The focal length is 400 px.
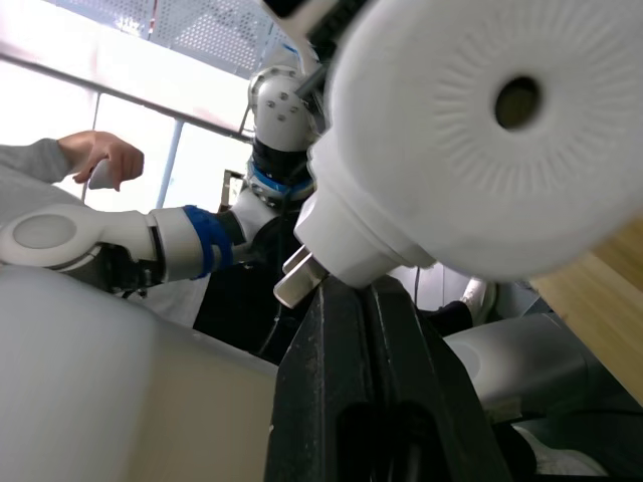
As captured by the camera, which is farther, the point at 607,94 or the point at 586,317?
the point at 586,317

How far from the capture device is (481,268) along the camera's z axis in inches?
2.44

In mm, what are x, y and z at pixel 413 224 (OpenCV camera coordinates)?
(14, -2, 61)

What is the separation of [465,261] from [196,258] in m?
0.292

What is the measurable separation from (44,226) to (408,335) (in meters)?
0.292

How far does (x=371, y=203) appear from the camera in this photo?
0.221 feet

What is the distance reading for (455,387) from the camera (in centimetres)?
6.3

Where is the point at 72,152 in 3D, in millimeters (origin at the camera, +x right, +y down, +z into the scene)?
(-511, -178, 797)

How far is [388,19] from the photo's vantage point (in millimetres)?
53

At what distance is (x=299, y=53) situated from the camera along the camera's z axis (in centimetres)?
18.4

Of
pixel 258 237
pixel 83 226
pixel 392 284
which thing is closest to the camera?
pixel 392 284

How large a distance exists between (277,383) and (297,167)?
11.16 inches

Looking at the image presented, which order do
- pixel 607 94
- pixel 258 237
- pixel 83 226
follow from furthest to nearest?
pixel 258 237, pixel 83 226, pixel 607 94

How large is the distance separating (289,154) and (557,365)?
1.114ft

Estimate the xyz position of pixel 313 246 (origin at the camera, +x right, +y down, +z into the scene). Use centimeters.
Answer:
(-0.1, 0.2, 7.8)

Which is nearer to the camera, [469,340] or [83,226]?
[83,226]

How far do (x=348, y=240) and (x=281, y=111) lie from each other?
0.801 ft

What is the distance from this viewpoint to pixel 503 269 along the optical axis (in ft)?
0.201

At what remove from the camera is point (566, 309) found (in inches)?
11.95

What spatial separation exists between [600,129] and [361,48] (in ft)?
0.122

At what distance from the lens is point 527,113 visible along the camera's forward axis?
0.059 metres

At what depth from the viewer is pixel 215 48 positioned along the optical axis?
129.8 centimetres

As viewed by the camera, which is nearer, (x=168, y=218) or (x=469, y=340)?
(x=168, y=218)
